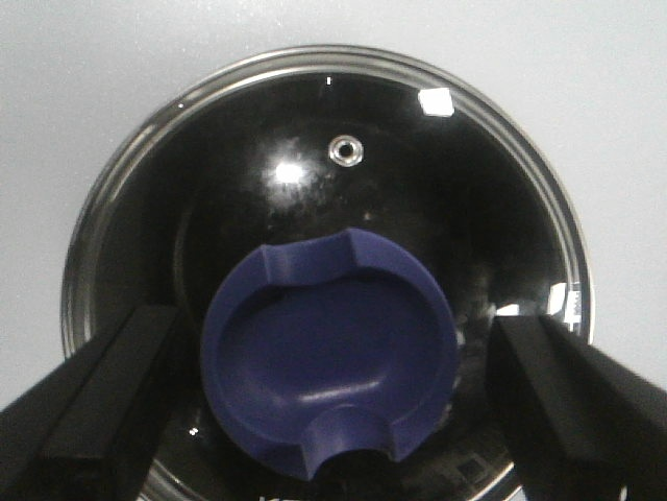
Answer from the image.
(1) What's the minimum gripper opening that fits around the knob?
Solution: 59mm
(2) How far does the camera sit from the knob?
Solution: 121mm
